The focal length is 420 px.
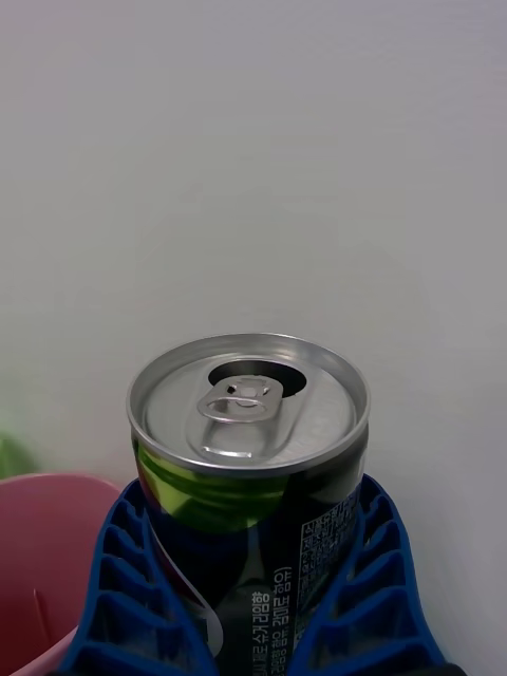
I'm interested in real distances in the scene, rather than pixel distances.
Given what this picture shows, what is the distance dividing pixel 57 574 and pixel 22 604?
0.106 ft

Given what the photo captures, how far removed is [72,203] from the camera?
0.871 feet

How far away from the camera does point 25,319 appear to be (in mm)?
325

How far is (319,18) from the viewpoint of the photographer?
0.173m

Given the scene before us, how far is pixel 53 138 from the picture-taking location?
258mm

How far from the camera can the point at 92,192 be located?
25.4 centimetres

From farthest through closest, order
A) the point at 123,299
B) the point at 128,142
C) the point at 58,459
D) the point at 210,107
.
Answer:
1. the point at 58,459
2. the point at 123,299
3. the point at 128,142
4. the point at 210,107

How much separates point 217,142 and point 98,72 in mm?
88

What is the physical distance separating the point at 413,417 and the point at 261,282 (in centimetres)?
9.9

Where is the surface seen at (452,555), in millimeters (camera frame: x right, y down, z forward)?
(100, 106, 203)

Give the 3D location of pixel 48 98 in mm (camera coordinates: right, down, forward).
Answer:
(-124, -149, 252)

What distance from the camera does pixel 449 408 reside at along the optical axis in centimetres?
18.5

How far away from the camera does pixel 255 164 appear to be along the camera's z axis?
20.0 cm

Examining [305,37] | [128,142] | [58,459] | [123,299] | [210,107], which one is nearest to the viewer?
[305,37]

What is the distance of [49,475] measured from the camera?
0.307 metres

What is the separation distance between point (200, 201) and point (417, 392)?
0.475ft

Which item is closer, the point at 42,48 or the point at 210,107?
the point at 210,107

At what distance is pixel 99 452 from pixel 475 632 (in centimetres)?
26.9

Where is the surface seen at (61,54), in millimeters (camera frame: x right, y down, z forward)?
(-109, -167, 238)

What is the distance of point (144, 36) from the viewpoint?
21.1 cm

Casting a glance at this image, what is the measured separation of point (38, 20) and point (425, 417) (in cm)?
30.6

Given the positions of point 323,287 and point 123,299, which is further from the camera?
point 123,299
